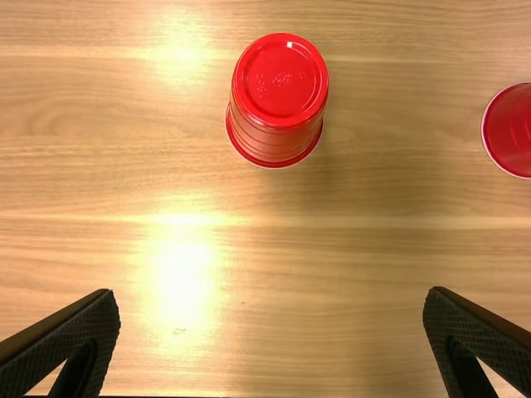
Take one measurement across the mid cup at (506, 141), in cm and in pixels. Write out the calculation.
True size ≈ 8.5 cm
Opposite edges: (506, 88), (506, 172)
Size in pixels = 172 − 88 = 84 px
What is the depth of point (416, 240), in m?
0.328
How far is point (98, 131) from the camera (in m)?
0.316
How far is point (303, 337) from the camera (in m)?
0.325
